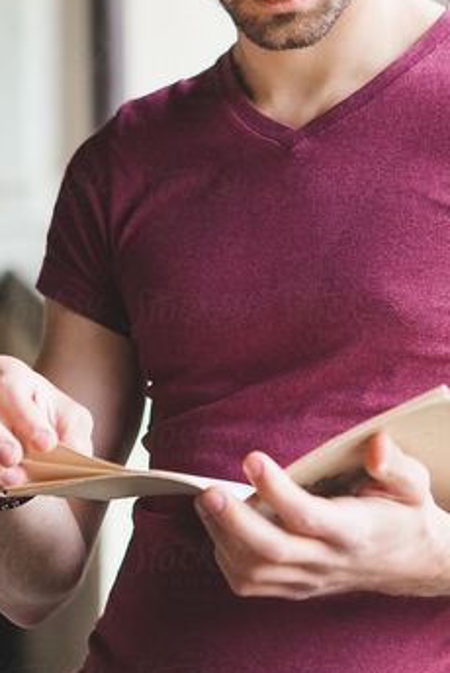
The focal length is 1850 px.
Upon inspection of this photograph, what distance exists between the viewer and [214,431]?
1.52 m

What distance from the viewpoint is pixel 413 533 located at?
4.01 ft

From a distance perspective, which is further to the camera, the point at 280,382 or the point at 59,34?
the point at 59,34

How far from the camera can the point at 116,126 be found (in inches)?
66.1

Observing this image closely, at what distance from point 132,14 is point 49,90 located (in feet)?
1.05

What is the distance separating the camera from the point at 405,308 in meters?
1.43

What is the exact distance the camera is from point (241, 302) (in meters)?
1.50

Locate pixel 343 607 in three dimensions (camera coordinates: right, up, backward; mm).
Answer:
(93, -211, -1462)

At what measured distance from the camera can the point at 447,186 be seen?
4.74ft

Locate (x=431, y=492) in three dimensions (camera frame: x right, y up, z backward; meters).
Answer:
(0.14, -0.11, -1.29)

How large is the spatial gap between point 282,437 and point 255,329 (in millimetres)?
89

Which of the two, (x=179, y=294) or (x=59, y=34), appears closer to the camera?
(x=179, y=294)

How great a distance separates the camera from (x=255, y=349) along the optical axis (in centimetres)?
150

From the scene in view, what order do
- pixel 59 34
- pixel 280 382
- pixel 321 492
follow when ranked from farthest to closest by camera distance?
pixel 59 34, pixel 280 382, pixel 321 492

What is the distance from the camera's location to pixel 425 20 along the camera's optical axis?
1.55 metres

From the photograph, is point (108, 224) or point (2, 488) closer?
point (2, 488)

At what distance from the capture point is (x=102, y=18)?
4.75 meters

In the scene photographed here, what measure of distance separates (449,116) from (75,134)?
140 inches

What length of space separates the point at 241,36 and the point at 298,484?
0.50 metres

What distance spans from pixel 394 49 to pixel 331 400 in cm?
30

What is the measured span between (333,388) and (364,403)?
30 millimetres

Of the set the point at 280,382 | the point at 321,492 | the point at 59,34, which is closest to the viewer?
the point at 321,492

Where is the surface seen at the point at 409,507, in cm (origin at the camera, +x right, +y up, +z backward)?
(12, -11, -122)
